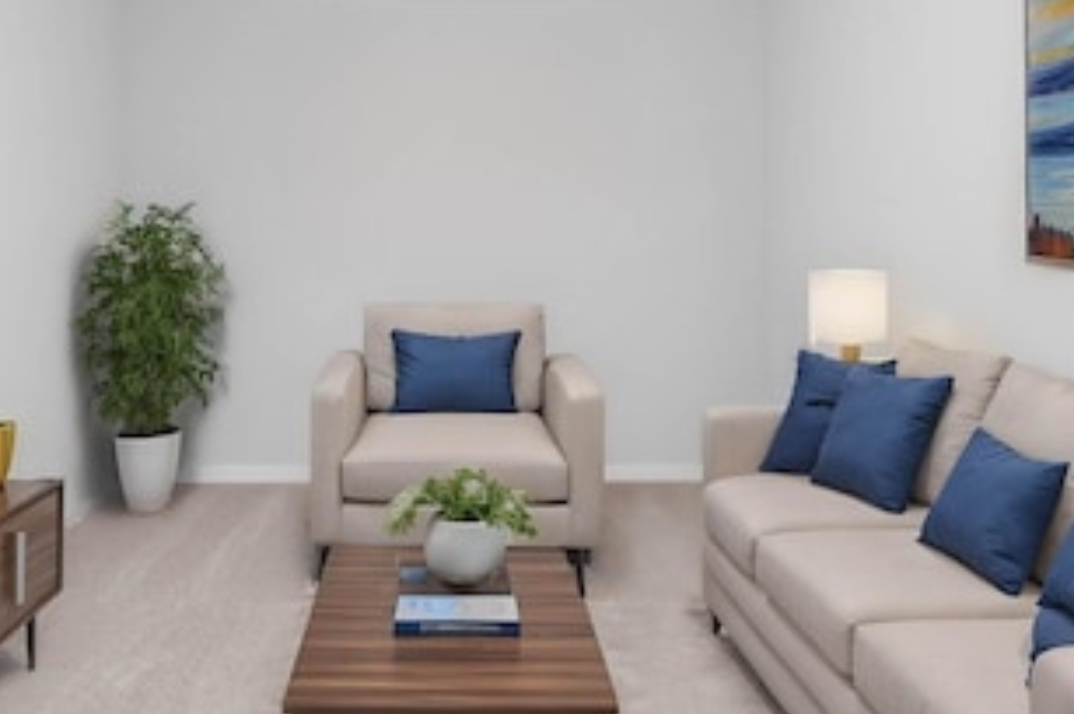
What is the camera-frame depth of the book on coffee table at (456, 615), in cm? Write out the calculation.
Edges: (393, 615), (519, 615)
Real size parallel to the image plane ≈ 26.1 cm
Size in pixels = 519 - 393 = 126 px
Focal length ≈ 1150 px
Depth = focal length × real size / size in pixels = 1150 × 26.1 / 126 = 238.2 cm
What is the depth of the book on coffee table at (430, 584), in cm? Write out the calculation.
Edges: (397, 578), (510, 582)
Real size parallel to the image plane ≈ 26.7 cm
Size in pixels = √((510 - 397)² + (582 - 578)²) = 113 px
Depth = focal length × real size / size in pixels = 1150 × 26.7 / 113 = 271.7 cm
